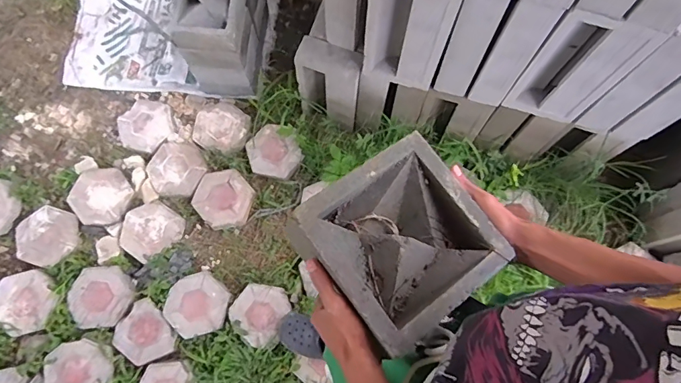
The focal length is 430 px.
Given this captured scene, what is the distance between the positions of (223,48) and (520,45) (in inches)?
34.72

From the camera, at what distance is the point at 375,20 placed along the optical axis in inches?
40.16

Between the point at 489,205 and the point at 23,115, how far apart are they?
1742mm

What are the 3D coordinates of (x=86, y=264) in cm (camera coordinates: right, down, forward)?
(-84.3, 24.2, 143.3)

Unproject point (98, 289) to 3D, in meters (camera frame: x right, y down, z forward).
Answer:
(-0.786, 0.319, 1.403)

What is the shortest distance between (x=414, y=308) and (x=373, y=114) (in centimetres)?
100.1

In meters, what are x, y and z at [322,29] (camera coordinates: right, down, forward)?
(-0.053, -0.478, 1.278)

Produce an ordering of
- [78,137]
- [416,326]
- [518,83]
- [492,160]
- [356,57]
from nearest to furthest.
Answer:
[416,326] → [518,83] → [356,57] → [492,160] → [78,137]

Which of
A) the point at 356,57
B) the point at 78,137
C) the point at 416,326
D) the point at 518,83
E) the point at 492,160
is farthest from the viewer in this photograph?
the point at 78,137

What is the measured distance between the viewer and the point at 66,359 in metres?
1.345

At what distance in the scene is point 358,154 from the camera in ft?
4.582

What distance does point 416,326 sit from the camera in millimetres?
471

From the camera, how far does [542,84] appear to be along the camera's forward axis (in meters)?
1.178

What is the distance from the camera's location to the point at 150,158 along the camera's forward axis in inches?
60.27

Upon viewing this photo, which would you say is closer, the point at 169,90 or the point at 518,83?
the point at 518,83

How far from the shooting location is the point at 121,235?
4.802ft

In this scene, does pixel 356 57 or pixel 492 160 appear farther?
pixel 492 160

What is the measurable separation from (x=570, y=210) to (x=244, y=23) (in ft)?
4.048

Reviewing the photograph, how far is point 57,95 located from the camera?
1.639 meters

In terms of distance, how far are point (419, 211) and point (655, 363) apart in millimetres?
325

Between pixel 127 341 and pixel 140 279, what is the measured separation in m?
0.195

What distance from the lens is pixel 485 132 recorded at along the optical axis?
136.5 centimetres

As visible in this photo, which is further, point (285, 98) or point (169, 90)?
point (169, 90)
